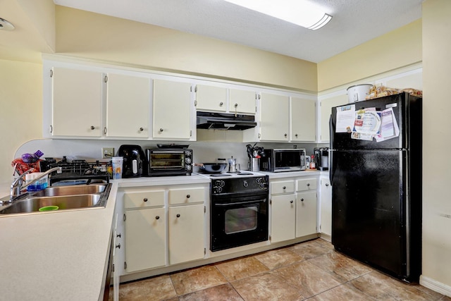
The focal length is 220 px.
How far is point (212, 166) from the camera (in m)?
2.73
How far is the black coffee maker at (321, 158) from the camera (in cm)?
326.0
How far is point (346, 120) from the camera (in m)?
2.50
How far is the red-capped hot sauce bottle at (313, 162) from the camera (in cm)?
331.6
